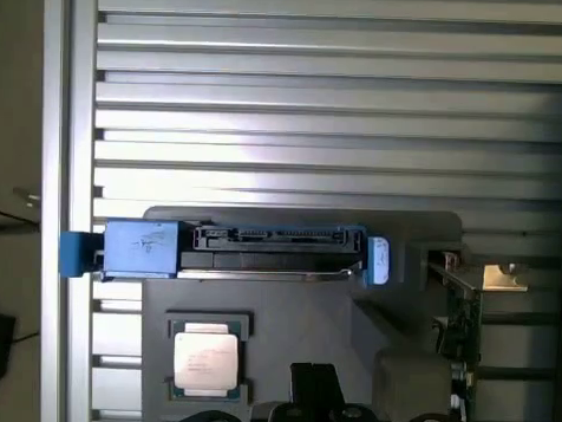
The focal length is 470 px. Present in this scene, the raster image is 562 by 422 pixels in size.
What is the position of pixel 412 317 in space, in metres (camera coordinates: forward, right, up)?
(0.313, 0.090, -0.072)

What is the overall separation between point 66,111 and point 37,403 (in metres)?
1.130

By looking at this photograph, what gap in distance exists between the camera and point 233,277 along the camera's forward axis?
0.167m

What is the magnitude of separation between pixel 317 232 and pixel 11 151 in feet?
4.129

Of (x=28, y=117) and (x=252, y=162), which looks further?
(x=28, y=117)

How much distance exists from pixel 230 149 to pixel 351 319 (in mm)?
143

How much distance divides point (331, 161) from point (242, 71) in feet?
0.286

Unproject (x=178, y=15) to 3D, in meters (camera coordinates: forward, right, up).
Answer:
(0.333, -0.071, 0.136)

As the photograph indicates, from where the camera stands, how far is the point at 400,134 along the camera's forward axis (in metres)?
0.325

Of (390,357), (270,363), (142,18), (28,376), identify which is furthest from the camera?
(28,376)

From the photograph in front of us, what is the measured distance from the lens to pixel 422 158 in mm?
324

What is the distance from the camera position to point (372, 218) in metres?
0.317

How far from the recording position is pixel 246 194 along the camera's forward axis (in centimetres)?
32.5

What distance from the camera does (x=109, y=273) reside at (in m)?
0.160

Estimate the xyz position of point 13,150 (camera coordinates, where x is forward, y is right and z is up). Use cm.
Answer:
(119.6, -68.9, 15.5)

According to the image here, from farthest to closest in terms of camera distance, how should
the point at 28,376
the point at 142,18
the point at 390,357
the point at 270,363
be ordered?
the point at 28,376 → the point at 142,18 → the point at 270,363 → the point at 390,357

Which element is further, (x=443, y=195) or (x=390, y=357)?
(x=443, y=195)

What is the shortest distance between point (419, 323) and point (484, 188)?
0.339 ft

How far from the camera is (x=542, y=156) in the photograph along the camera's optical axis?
0.324 meters

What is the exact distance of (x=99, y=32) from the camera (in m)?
0.332

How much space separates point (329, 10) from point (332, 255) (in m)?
0.225

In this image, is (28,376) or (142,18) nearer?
(142,18)

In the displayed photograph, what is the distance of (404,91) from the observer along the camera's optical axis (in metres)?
0.326
